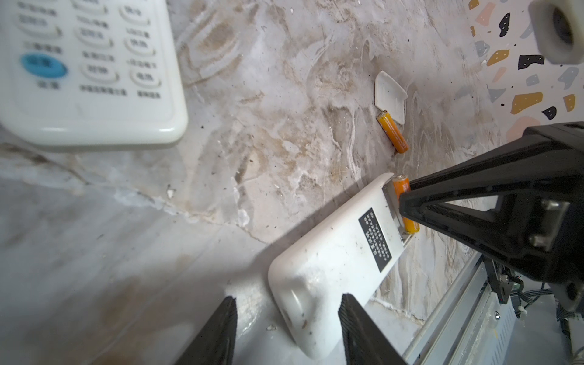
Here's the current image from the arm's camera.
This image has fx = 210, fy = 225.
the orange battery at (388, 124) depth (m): 0.19
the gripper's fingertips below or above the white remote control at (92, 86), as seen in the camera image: below
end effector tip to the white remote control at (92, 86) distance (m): 0.11
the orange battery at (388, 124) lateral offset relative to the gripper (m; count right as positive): +0.10
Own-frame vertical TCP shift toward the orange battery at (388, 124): up
